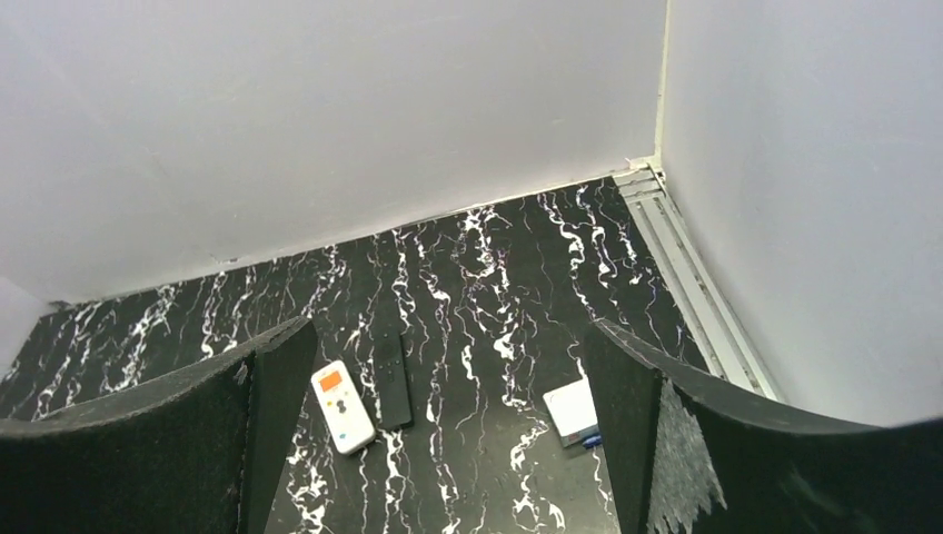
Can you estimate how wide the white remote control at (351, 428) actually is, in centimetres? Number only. 4.9
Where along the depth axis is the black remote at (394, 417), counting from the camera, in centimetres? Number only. 61.4
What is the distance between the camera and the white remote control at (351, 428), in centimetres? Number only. 59.8
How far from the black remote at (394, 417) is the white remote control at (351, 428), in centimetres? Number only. 5.3
